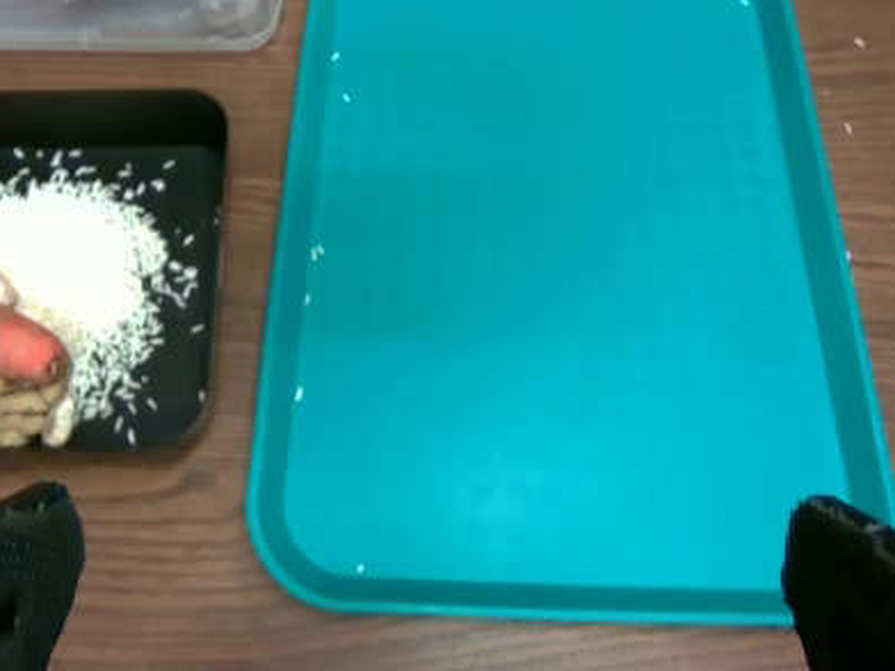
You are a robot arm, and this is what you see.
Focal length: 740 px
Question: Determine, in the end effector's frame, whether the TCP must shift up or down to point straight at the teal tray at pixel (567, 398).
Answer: down

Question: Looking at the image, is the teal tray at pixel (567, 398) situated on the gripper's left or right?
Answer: right

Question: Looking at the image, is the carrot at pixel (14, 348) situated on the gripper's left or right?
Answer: left

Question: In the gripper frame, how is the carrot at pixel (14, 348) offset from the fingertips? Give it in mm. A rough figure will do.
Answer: left: 183, then down: 103, then forward: 200

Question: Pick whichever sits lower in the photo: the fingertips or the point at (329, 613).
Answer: The point at (329, 613)

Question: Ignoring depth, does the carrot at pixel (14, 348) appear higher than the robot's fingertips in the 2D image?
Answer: Yes

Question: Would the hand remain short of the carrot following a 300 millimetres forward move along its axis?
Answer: No

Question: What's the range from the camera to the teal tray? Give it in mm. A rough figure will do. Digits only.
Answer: 373

